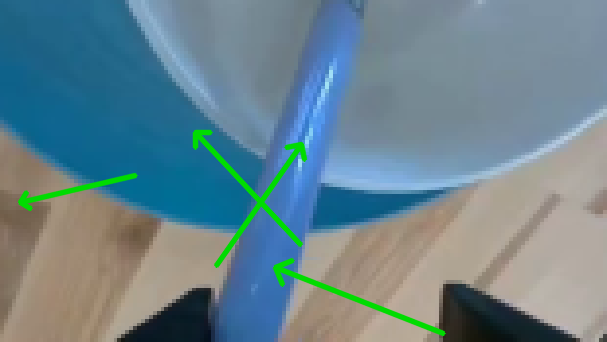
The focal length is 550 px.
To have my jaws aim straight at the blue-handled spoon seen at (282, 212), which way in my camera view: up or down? Nudge it up.
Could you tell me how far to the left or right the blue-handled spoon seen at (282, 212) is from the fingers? 0.9 centimetres left or so.
